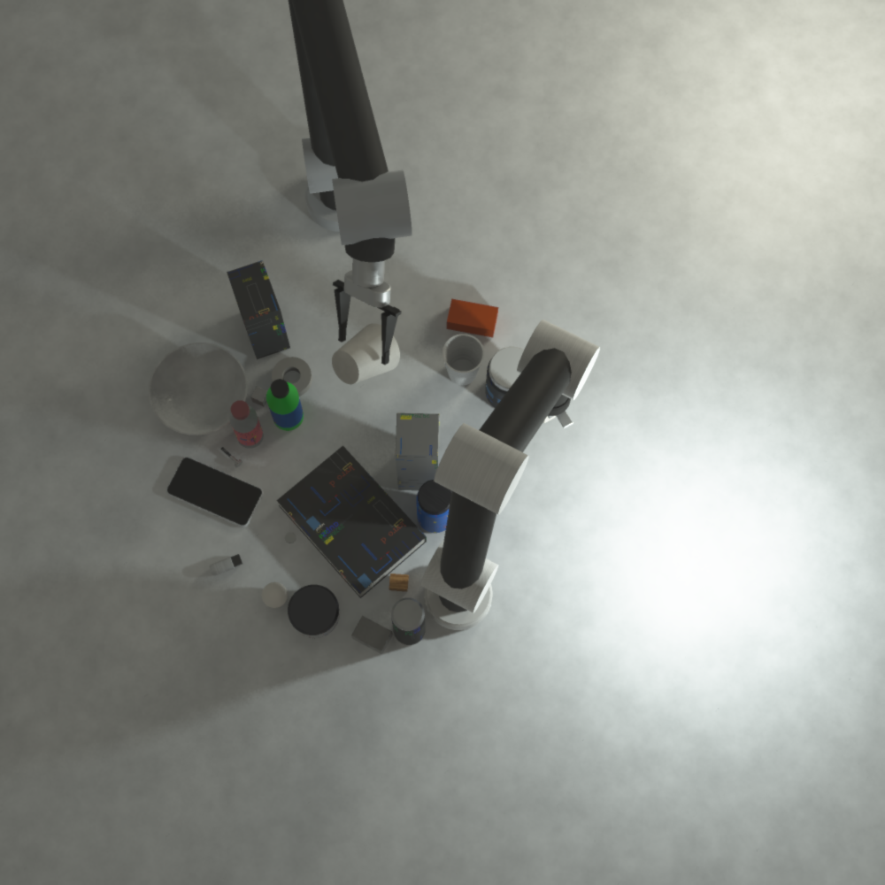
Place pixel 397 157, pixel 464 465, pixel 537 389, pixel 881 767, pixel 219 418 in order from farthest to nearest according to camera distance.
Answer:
1. pixel 397 157
2. pixel 219 418
3. pixel 881 767
4. pixel 537 389
5. pixel 464 465

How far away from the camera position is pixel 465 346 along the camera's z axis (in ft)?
7.970

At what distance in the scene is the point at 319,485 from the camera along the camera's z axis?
236.7 centimetres

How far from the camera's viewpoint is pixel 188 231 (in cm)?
255.4

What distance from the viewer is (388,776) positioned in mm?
2247

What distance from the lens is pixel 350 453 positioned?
7.829 feet

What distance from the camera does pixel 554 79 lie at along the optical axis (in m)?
2.659

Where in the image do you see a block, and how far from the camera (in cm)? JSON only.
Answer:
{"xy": [472, 318], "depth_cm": 246.5}

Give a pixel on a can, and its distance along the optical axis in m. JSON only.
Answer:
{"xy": [313, 611], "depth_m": 2.297}

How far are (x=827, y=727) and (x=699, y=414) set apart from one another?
1.861 feet

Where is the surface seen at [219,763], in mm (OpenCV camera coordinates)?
(-360, 517, 2253)

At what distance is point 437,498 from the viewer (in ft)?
7.436

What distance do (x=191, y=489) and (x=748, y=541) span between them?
3.124ft

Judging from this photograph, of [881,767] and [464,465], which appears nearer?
[464,465]

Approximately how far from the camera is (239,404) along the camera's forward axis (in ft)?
7.549

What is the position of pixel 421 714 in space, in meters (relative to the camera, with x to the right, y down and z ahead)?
(-0.034, 0.444, 2.279)

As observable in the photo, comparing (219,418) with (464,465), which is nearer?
(464,465)

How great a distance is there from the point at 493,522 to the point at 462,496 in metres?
0.128

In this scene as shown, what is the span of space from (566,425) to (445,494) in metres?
0.232
